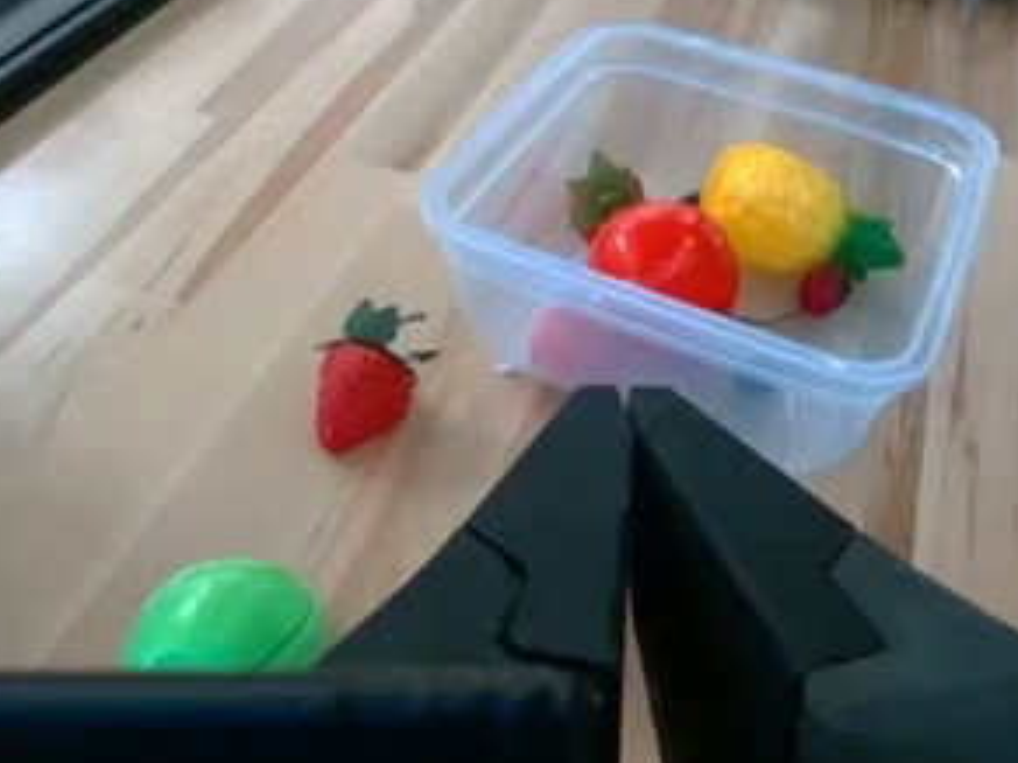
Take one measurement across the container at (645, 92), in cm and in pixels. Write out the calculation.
Real size ≈ 16.7 cm
Edge pixels: (464, 142), (951, 318)
Size in pixels = √((951 − 464)² + (318 − 142)²) = 518 px
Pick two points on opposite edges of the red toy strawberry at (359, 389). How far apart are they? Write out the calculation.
Real size ≈ 5.0 cm
Edge pixels: (329, 450), (398, 313)
Size in pixels = √((398 − 329)² + (450 − 313)²) = 153 px
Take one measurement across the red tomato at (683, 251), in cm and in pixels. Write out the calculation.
Real size ≈ 4.7 cm
Edge pixels: (607, 224), (735, 270)
Size in pixels = √((735 − 607)² + (270 − 224)²) = 136 px
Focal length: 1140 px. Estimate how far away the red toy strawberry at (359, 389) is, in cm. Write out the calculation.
Distance from the camera = focal length × real size / size in pixels = 1140 × 5.0 / 153 = 37.3 cm
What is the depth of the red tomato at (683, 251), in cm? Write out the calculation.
Distance from the camera = focal length × real size / size in pixels = 1140 × 4.7 / 136 = 39.4 cm
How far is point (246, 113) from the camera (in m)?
0.53
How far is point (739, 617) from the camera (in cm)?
6.8
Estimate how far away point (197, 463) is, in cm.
36.4
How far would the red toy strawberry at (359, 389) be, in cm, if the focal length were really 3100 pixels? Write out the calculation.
Distance from the camera = focal length × real size / size in pixels = 3100 × 5.0 / 153 = 101.3 cm
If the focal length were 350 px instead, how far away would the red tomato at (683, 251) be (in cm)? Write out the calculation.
Distance from the camera = focal length × real size / size in pixels = 350 × 4.7 / 136 = 12.1 cm
